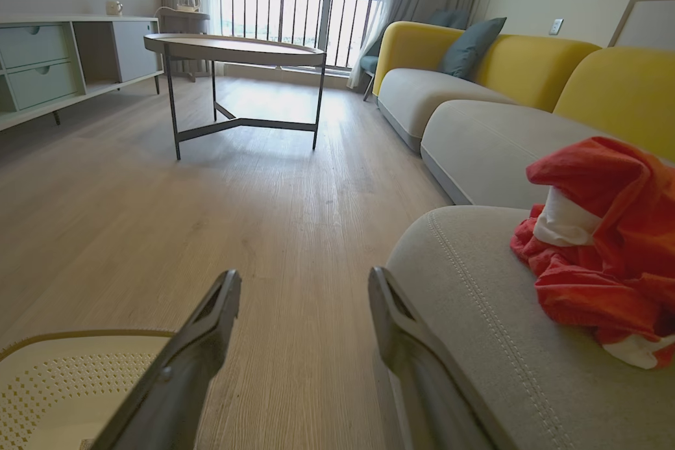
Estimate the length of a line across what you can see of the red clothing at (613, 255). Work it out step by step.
Actual span ≈ 18.2 cm
Edge pixels: (613, 139), (613, 354)
Span in the image = 354 - 139 = 215 px
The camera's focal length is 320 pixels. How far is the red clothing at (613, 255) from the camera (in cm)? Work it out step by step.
Depth = focal length · actual span / span in the image = 320 · 18.2 / 215 = 27.1 cm
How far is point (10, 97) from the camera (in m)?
1.25
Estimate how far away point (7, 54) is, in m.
1.19
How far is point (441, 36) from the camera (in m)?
2.51
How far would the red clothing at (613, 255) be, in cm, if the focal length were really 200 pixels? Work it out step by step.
Depth = focal length · actual span / span in the image = 200 · 18.2 / 215 = 16.9 cm
